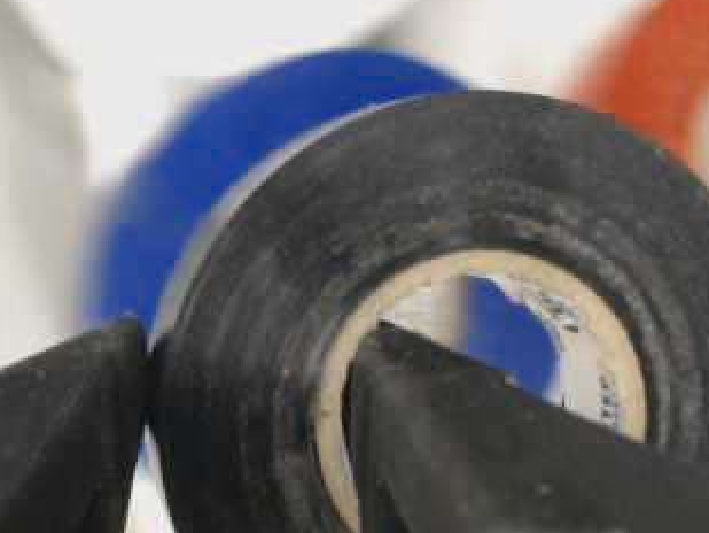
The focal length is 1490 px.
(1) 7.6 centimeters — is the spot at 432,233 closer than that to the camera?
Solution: No.
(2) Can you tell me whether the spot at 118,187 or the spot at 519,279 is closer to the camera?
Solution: The spot at 519,279.
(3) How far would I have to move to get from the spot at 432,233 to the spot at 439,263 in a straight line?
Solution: 0.3 centimeters.
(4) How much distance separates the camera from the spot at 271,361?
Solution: 15.5 centimeters.
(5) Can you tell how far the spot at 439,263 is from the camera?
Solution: 15.8 centimeters.
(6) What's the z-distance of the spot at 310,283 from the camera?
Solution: 15.5 centimeters.
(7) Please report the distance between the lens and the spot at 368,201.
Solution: 15.6 centimeters.
